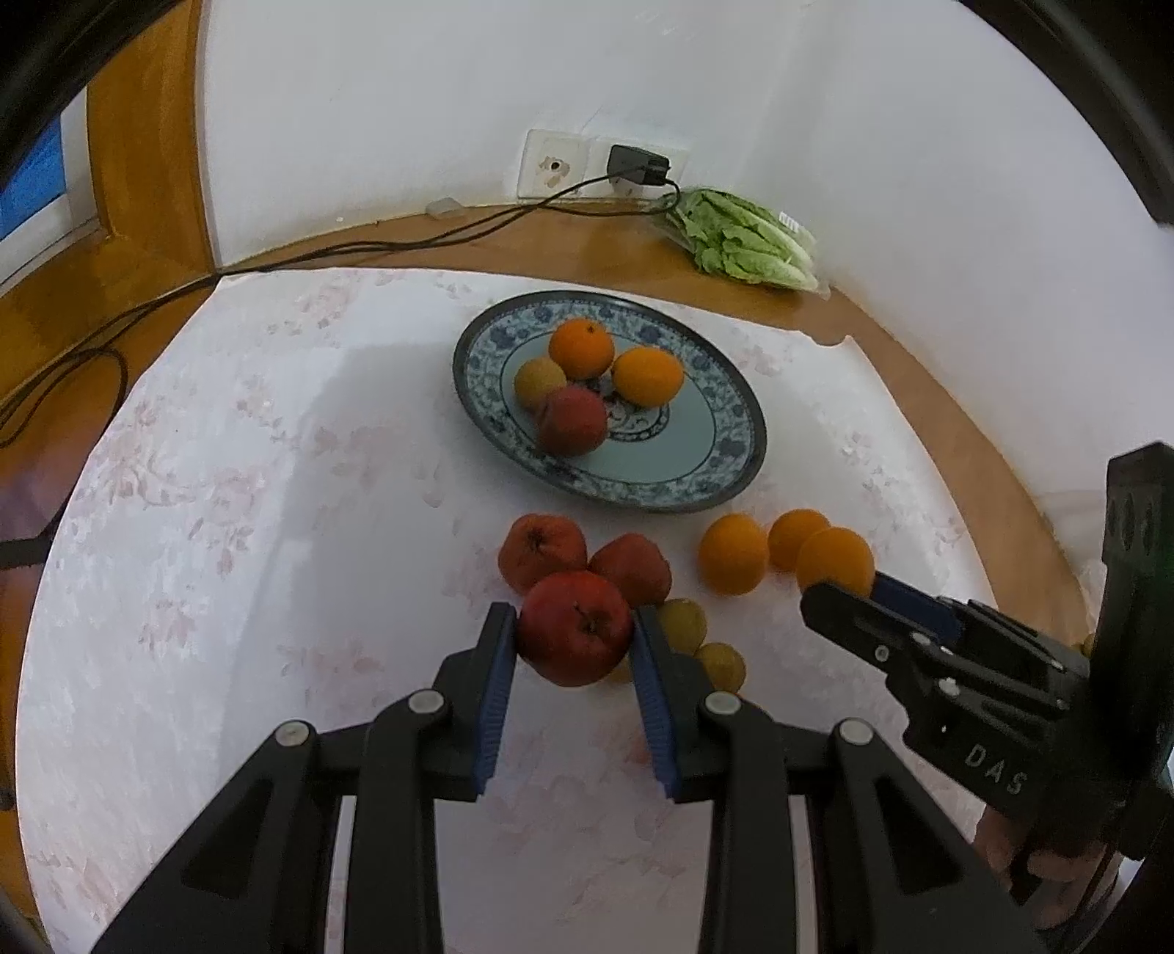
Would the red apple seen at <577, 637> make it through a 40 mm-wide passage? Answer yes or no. Yes
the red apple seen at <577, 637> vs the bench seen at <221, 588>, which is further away bench
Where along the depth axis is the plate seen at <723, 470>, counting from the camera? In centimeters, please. 22.1
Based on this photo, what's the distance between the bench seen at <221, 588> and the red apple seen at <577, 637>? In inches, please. 5.7
